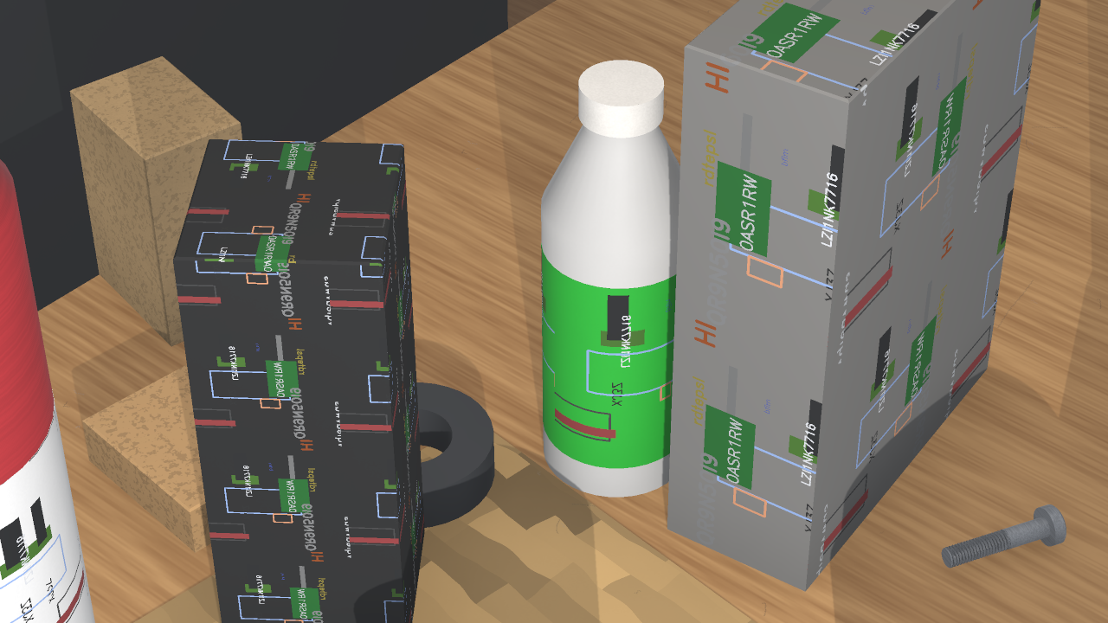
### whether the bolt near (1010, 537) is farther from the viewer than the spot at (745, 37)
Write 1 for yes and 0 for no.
1

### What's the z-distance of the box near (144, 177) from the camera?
That's 91.3 cm.

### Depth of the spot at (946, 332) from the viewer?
88.6 cm.

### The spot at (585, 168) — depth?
I'd estimate 81.6 cm.

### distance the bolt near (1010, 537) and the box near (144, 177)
Close to 36.2 cm.

